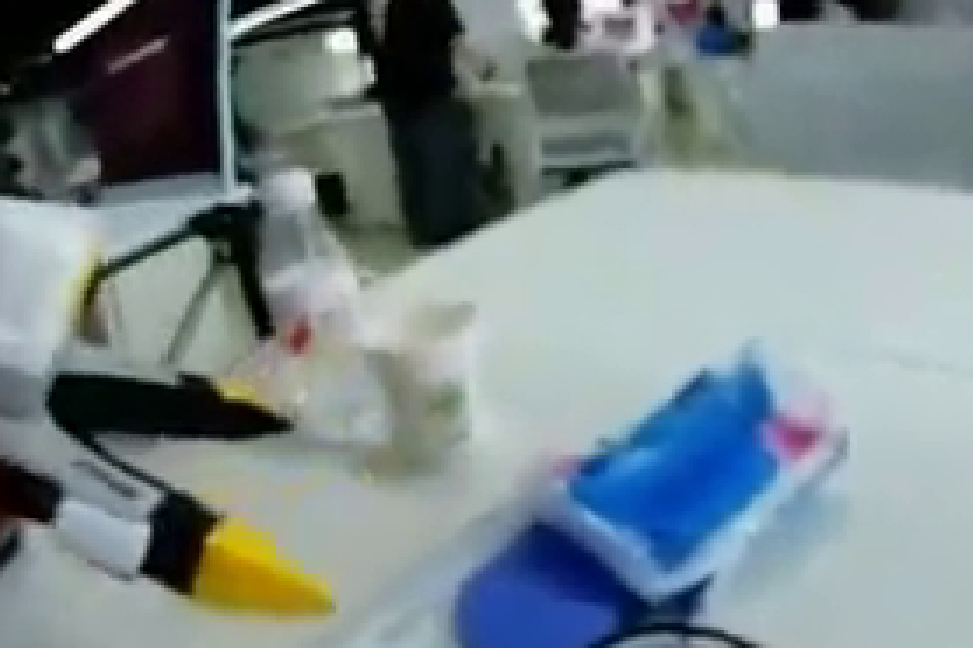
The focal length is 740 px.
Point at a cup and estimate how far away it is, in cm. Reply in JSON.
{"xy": [425, 352], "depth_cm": 40.4}
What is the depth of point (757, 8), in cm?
290.0
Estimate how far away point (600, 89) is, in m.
2.87
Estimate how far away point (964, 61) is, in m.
0.96
